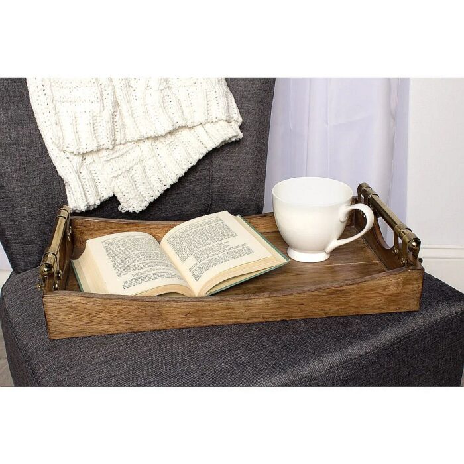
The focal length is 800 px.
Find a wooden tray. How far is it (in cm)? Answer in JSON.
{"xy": [247, 300], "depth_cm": 91.1}
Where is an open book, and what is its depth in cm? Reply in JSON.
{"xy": [177, 259], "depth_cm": 98.9}
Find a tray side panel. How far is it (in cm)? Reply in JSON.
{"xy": [226, 308], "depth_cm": 90.9}
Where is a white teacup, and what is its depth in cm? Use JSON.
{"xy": [315, 215], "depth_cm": 97.2}
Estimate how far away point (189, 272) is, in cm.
95.7
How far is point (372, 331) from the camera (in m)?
0.92
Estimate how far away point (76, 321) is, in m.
0.89
